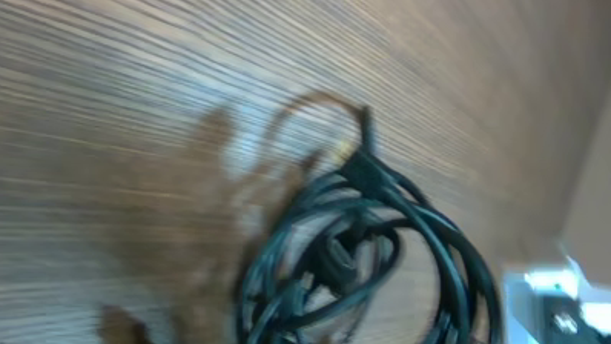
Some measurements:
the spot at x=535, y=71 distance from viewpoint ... 54.1 cm
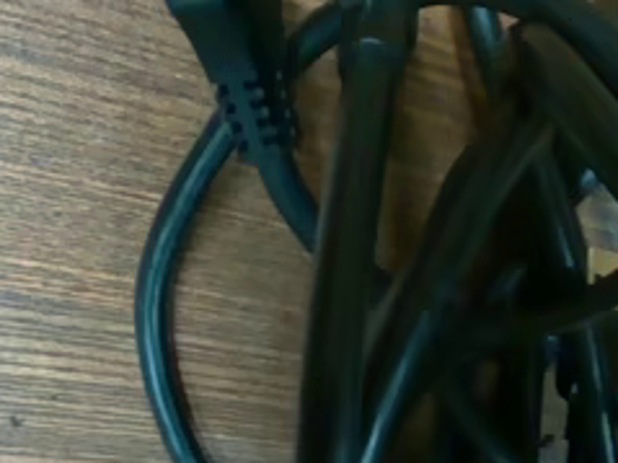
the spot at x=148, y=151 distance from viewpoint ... 14.3 cm
